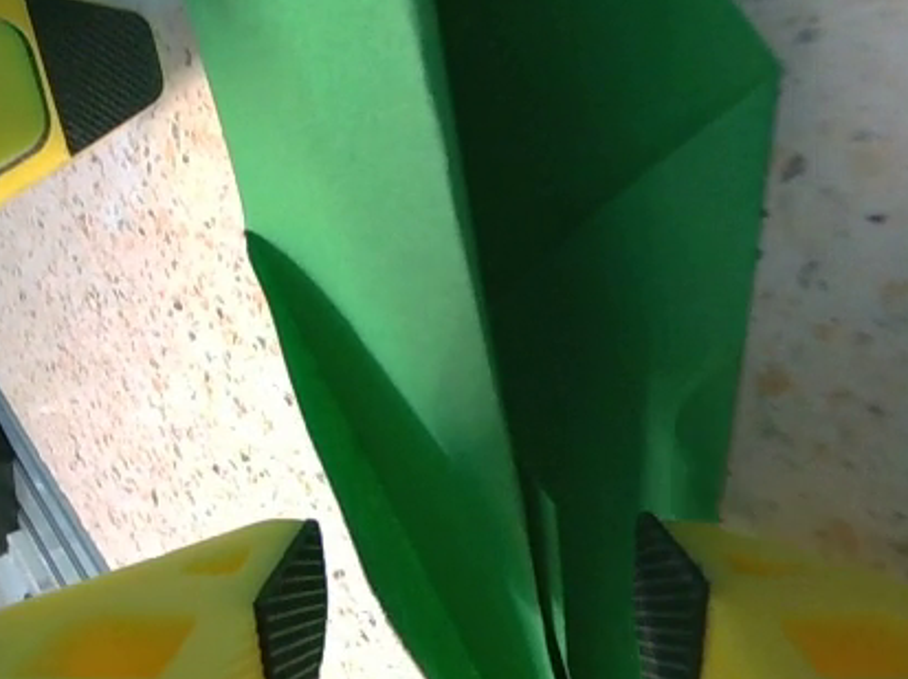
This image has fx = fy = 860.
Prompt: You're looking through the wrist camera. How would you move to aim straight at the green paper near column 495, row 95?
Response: 2 mm right and 42 mm up to line up with the green paper near column 495, row 95.

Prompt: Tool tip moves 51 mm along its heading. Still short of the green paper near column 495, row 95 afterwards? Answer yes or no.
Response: No.

